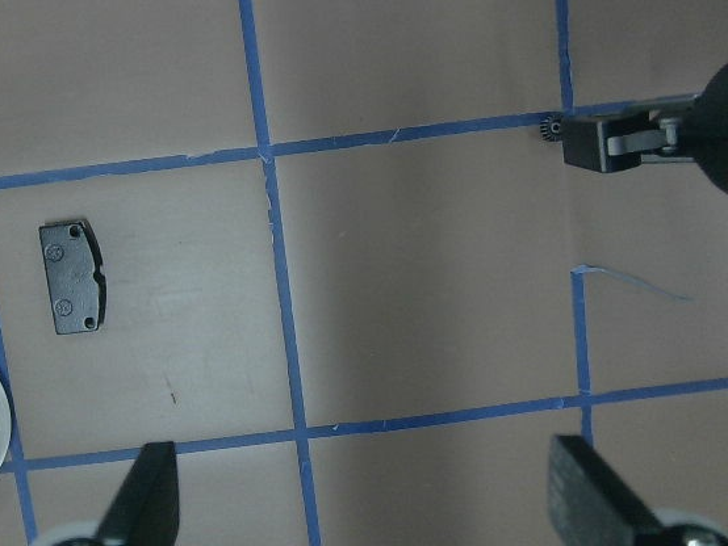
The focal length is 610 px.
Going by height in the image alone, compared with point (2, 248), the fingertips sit lower.
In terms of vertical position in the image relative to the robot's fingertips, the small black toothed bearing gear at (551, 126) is further up.
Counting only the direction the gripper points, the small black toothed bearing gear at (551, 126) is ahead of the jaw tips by 333 millimeters.
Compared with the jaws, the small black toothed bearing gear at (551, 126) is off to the right.
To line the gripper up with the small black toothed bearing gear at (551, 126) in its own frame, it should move 173 millimeters right and 105 millimeters up.
